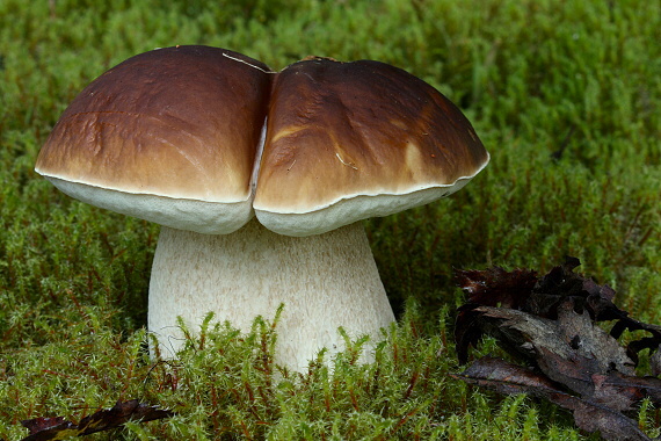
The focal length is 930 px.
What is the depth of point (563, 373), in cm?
27.4
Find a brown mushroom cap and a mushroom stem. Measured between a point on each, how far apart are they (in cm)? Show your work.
Brown mushroom cap: at (220, 134), depth ≈ 26.4 cm
Mushroom stem: at (267, 284), depth ≈ 30.4 cm
Difference across the image ≈ 4.7 cm
Depth difference = 30.4 - 26.4 = 4.0 cm
Distance = √(difference across the image² + depth difference²) = √(4.7² + 4.0²) = 6.2 cm
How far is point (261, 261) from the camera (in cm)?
30.3
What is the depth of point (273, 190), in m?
0.258
